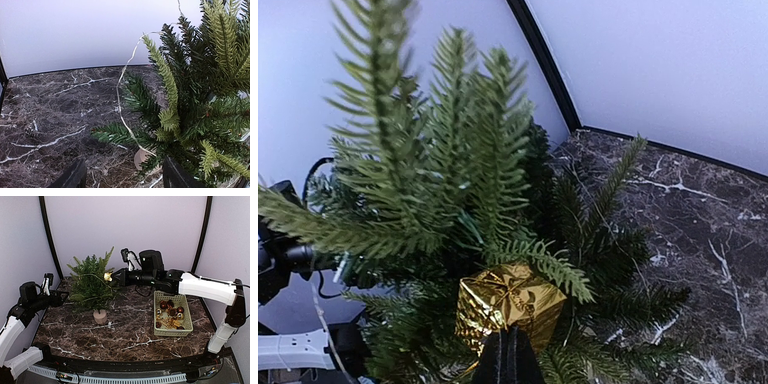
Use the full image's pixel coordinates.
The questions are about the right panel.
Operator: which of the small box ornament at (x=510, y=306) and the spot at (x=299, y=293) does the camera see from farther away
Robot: the spot at (x=299, y=293)
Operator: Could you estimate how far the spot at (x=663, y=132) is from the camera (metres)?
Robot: 0.581m
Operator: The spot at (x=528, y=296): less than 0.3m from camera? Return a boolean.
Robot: true
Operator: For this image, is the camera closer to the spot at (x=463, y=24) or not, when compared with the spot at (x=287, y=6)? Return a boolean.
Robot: false
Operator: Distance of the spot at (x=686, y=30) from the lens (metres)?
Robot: 0.371m
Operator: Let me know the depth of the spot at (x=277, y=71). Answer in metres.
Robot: 0.388m
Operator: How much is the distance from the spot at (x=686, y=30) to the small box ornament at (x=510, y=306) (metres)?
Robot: 0.506m
